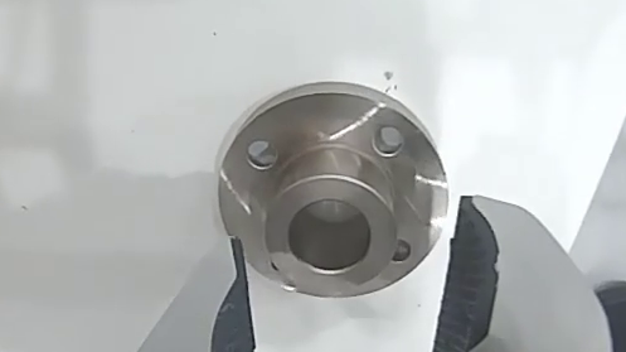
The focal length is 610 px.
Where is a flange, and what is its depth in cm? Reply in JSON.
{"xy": [330, 189], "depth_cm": 13.0}
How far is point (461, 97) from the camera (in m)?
0.140
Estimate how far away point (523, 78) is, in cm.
13.8
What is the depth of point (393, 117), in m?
0.137
